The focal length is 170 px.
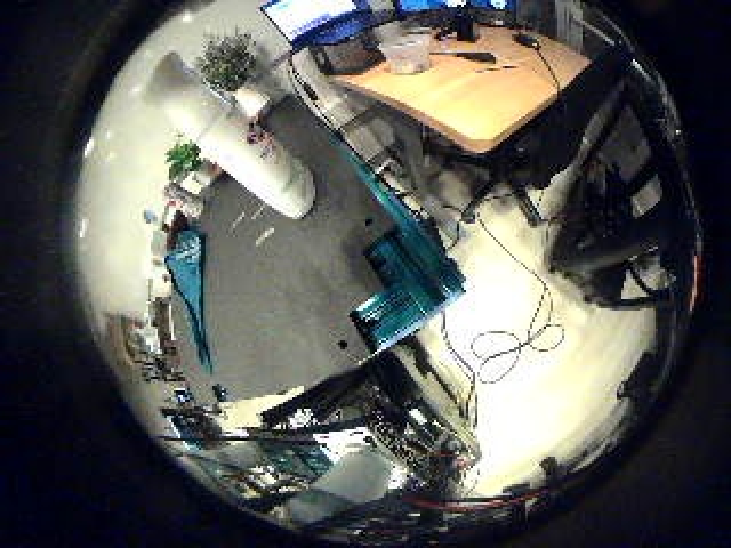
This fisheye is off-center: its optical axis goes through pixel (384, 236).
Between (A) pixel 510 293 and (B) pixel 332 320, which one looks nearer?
(B) pixel 332 320

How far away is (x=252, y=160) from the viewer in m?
0.134

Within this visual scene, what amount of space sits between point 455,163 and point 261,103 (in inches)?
45.68

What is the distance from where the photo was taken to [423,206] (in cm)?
104.1

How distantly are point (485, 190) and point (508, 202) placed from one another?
0.286 m

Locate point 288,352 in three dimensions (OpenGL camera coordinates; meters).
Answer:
(-0.123, -0.149, -0.163)

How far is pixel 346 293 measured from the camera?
167 mm

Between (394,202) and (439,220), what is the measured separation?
836 millimetres

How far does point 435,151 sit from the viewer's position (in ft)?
3.872

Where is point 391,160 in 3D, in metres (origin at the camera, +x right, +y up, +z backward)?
(0.021, 0.517, -1.214)

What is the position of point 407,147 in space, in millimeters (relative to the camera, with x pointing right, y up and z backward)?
(73, 324, -623)

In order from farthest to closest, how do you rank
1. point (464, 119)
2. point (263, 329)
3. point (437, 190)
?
point (437, 190) > point (464, 119) > point (263, 329)

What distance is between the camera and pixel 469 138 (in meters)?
0.202

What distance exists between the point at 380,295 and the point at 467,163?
43.94 inches

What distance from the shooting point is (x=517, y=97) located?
20.5cm

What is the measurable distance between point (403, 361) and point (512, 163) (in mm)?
854

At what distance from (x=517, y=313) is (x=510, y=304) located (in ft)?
0.229

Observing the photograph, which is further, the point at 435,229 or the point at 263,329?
the point at 435,229

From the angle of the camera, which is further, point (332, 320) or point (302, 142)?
point (302, 142)

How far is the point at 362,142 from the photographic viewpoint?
101.5 centimetres

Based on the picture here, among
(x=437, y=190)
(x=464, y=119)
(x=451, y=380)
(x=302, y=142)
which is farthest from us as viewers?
(x=437, y=190)

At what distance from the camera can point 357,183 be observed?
8.24 inches

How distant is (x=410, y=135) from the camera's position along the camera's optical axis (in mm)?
582
